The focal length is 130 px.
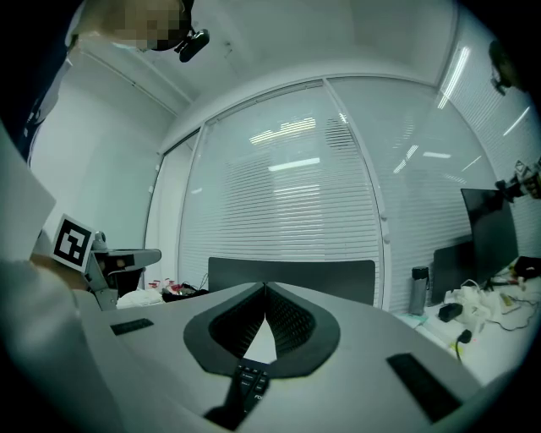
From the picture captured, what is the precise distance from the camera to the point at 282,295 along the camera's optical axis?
8.2 centimetres

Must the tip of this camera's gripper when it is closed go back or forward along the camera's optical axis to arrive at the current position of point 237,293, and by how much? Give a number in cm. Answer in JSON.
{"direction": "back", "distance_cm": 2.3}

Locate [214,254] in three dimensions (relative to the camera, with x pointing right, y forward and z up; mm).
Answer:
(-310, 684, -202)

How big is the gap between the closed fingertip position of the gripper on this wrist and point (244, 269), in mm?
504

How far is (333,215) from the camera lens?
0.505 meters

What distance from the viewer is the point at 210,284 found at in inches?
24.57

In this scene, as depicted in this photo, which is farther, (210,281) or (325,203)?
(210,281)

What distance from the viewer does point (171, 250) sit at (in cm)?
103.6

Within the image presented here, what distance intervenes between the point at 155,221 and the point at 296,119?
1.699 meters

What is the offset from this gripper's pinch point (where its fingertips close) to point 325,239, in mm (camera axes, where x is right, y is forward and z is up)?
(237, 391, -34)

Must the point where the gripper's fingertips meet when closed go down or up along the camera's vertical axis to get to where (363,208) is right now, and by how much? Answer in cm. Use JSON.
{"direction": "up", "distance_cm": 9.6}

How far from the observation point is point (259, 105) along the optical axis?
2.885ft

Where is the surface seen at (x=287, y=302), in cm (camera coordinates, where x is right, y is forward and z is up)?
(1.3, 7.7, -5.6)

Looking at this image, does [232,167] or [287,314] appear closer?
[287,314]

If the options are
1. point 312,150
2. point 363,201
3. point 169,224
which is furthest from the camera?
point 169,224

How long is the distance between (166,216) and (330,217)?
1.482 metres

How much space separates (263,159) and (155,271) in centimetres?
158.2

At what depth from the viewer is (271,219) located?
0.605 metres

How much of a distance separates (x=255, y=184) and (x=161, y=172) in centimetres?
156.3

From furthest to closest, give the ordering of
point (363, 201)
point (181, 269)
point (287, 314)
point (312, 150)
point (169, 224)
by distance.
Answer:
point (169, 224) → point (181, 269) → point (312, 150) → point (363, 201) → point (287, 314)

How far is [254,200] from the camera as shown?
66.6 centimetres

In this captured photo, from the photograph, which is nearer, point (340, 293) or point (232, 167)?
point (340, 293)

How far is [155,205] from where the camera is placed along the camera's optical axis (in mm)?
1249

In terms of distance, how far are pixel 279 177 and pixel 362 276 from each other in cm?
57.6

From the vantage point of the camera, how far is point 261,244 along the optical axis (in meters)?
0.594

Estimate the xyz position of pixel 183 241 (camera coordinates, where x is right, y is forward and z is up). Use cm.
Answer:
(-60.6, 81.1, -16.3)

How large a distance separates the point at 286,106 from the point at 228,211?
866 mm
